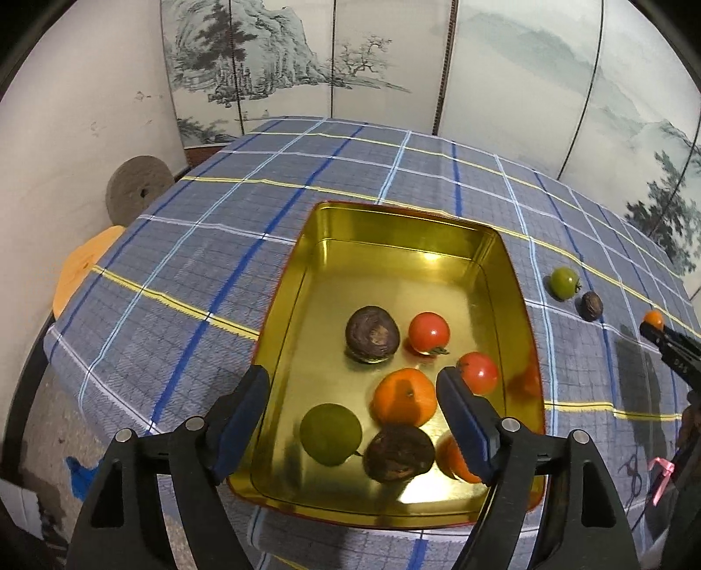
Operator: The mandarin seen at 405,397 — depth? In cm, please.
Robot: 15 centimeters
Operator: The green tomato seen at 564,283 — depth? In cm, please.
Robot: 22 centimeters
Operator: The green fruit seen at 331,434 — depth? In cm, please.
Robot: 13 centimeters
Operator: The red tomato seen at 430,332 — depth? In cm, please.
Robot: 18 centimeters
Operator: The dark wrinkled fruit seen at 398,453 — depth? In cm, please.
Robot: 13 centimeters
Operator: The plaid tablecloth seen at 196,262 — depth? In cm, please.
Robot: 25 centimeters
